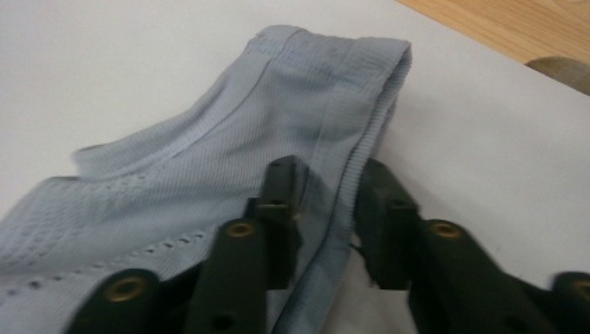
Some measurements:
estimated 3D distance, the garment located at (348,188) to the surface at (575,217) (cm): 10.1
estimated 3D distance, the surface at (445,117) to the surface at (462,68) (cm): 2.9
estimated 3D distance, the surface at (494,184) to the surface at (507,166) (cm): 1.1
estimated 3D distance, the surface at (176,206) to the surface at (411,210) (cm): 7.5
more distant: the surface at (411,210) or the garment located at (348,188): garment located at (348,188)
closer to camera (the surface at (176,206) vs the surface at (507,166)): surface at (176,206)
